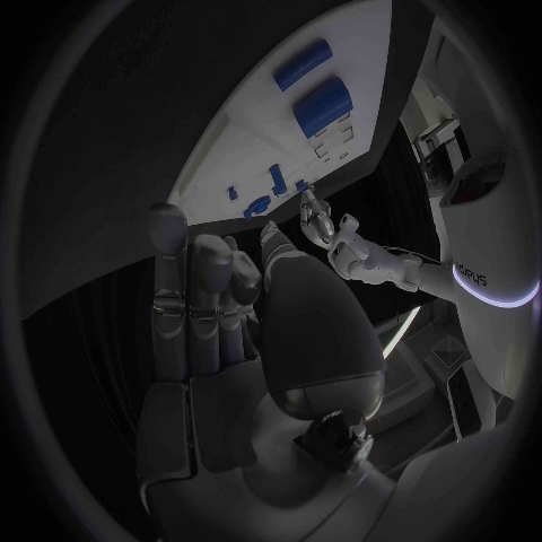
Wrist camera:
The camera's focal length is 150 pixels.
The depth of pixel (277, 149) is 178 millimeters.
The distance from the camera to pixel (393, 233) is 1085 millimeters.
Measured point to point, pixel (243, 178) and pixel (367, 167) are 558 millimeters apart.
